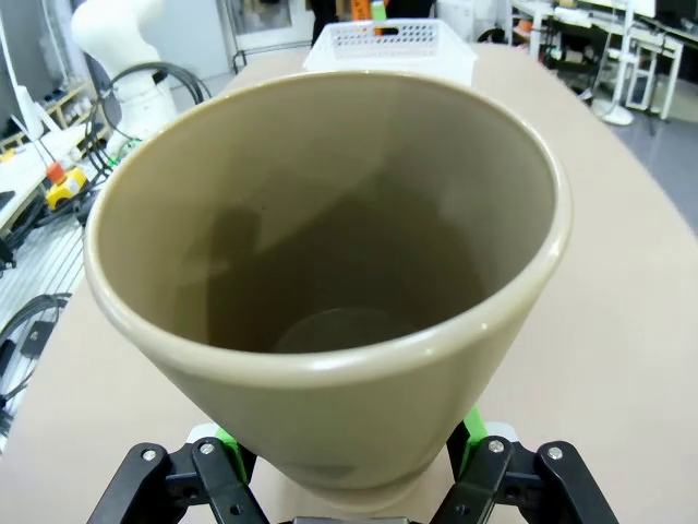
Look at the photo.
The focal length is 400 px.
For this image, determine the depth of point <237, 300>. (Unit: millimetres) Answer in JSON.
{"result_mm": 125}
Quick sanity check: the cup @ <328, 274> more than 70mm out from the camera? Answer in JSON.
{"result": true}
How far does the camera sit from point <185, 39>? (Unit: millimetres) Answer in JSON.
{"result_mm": 3178}
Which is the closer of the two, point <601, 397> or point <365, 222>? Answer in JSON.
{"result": "point <365, 222>"}
